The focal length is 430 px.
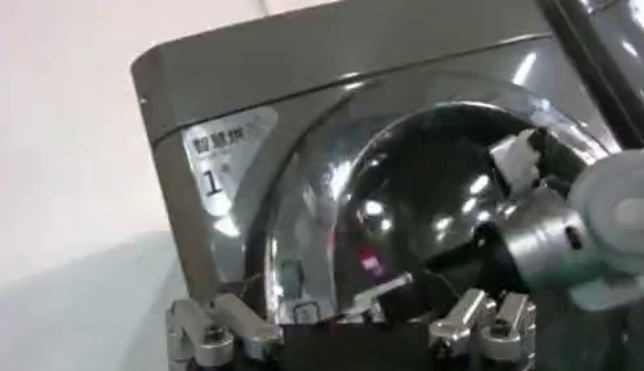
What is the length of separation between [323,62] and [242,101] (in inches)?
5.28

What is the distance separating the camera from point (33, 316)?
1.125 meters

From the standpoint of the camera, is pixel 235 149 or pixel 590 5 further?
pixel 590 5

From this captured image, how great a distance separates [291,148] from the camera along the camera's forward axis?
1.792 feet

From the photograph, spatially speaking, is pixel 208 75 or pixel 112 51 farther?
pixel 112 51

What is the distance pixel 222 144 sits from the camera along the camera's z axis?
533mm

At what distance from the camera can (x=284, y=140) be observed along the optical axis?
1.799ft

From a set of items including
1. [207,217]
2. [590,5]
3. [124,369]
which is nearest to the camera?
[207,217]

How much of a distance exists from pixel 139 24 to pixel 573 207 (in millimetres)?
1488

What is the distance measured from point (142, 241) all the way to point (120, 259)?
75 mm

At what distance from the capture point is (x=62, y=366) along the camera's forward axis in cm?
109.7

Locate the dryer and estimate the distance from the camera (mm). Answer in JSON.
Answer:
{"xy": [339, 49], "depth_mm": 625}

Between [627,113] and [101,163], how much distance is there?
129.3cm

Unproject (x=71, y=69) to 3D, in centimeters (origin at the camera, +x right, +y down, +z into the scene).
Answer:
(-79.4, -36.9, 136.4)

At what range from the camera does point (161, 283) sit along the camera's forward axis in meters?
1.204

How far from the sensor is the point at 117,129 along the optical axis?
1.323 m

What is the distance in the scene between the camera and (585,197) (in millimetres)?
339

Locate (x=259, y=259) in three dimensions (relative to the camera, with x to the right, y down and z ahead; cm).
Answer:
(-7.1, 8.5, 49.6)
